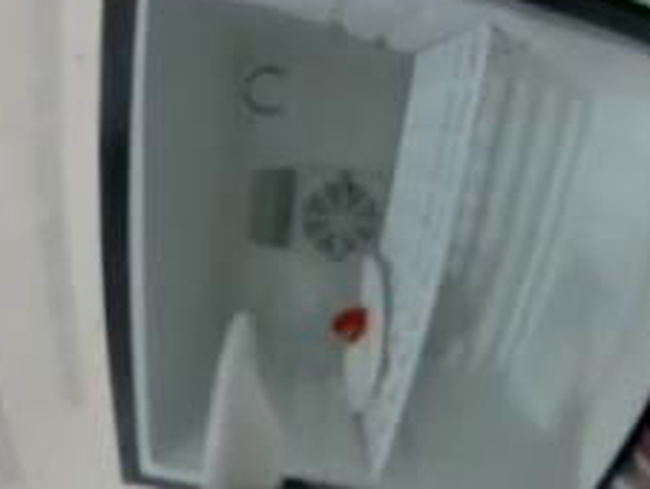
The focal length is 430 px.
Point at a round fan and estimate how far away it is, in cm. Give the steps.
Location: (343, 217)
Endpoints: (315, 246), (370, 191)
Apparent span = sqrt((370 - 315)^2 + (246 - 191)^2) = 78 px
Actual span ≈ 8.0 cm
Distance = focal length * actual span / apparent span = 430 * 8.0 / 78 = 44.1 cm
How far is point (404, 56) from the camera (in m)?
0.358
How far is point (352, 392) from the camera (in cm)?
42.4
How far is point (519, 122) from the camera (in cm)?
39.1
